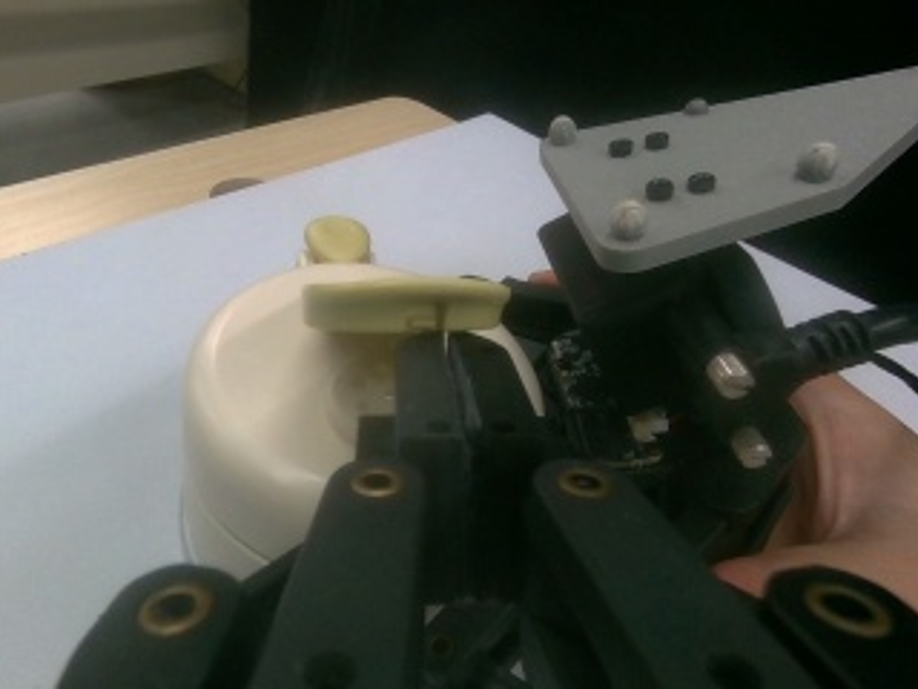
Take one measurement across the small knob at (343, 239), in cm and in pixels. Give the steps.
Real span ~ 1.7 cm
Opposite edges: (305, 239), (368, 239)
Span in pixels = 368 - 305 = 63 px
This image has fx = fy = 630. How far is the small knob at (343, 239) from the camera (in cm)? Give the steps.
Distance = focal length * real span / span in pixels = 630 * 1.7 / 63 = 17.0 cm
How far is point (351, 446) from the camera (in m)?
0.095
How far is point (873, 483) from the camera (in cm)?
13.2
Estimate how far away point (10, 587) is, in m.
0.196
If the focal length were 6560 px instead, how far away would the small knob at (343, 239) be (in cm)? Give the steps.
Distance = focal length * real span / span in pixels = 6560 * 1.7 / 63 = 177.0 cm
